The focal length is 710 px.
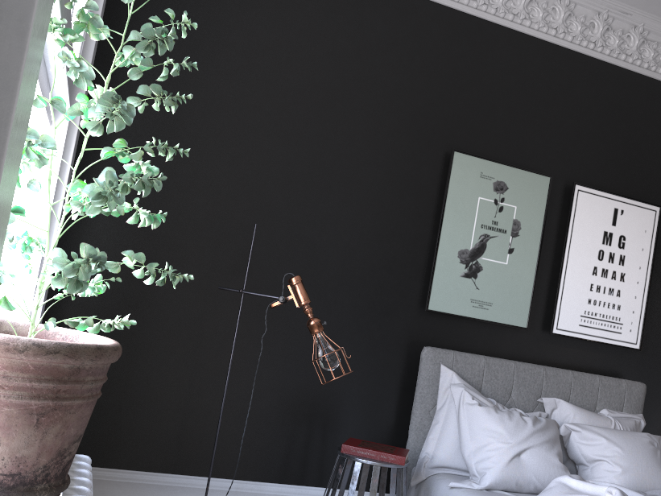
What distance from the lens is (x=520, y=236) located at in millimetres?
4830

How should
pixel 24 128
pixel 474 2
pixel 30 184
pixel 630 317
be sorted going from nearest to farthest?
pixel 24 128 < pixel 30 184 < pixel 474 2 < pixel 630 317

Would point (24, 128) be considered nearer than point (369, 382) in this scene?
Yes

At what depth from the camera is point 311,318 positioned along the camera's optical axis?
11.8 ft

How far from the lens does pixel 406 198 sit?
462cm

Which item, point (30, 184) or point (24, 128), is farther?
point (30, 184)

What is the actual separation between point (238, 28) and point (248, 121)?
555 millimetres

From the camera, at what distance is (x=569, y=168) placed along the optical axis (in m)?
5.04

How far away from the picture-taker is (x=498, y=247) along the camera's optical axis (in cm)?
477

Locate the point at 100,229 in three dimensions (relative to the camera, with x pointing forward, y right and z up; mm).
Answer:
(4009, -1284, 100)

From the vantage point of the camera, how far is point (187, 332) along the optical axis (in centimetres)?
414

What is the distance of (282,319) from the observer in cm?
433

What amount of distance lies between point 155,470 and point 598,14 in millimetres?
4243

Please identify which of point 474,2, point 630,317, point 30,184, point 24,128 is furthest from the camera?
point 630,317

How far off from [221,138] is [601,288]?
2.84m

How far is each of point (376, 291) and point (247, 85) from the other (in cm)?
149

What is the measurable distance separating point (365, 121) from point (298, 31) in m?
0.69

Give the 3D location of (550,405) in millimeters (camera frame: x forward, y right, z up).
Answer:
(4640, 1446, -1035)

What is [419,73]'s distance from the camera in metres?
4.68

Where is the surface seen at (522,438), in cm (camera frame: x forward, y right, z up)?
(401, 110, -108)

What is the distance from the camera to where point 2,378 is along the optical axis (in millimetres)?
1190

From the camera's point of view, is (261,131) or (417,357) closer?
(261,131)

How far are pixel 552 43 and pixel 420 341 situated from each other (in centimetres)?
229
